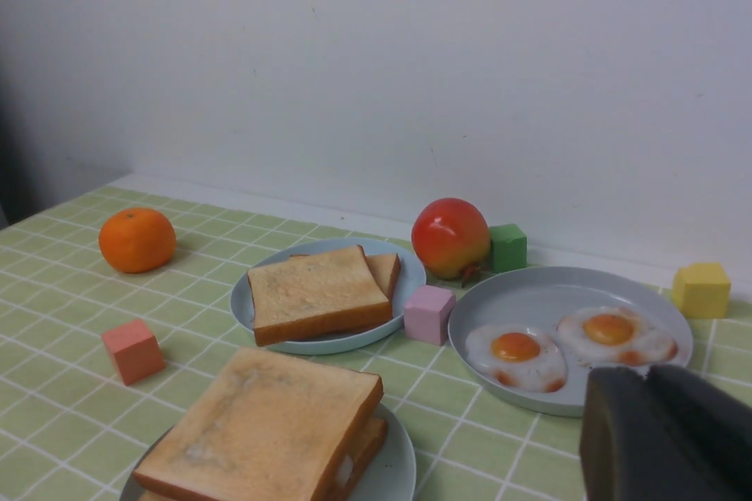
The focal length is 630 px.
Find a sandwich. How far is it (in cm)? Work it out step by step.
Location: (260, 425)
Endpoints: (176, 424), (388, 424)
Apparent size = 388 - 176 = 212 px
True size ≈ 13.8 cm
Distance = focal length * true size / apparent size = 630 * 13.8 / 212 = 41.0 cm
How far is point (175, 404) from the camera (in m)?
0.498
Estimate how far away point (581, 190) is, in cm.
61.9
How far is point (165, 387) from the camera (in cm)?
51.8
